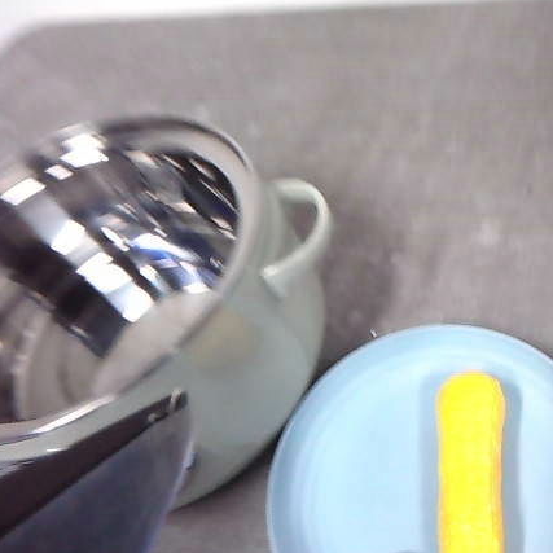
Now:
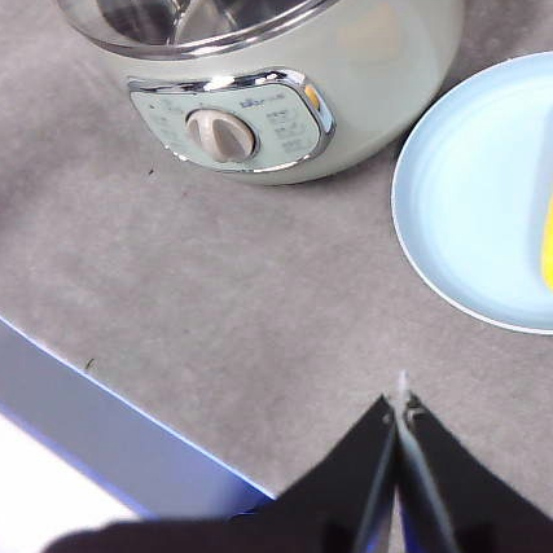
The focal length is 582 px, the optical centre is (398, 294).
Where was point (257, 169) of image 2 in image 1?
hidden
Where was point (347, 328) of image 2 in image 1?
out of view
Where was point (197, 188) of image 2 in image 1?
hidden
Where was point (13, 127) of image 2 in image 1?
out of view
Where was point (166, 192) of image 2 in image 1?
hidden
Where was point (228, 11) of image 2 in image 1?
[76, 324]
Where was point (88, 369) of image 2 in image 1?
out of view
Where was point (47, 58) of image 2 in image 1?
out of view
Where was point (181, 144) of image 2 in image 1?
hidden
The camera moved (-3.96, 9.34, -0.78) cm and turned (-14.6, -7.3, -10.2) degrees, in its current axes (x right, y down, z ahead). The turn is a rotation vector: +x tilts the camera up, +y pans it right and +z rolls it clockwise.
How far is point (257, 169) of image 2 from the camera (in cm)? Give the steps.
Same point in image 1: hidden, so can't triangulate
Depth ≈ 37.4 cm
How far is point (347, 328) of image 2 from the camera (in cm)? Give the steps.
Same point in image 1: out of view, so can't triangulate
Depth ≈ 37.1 cm
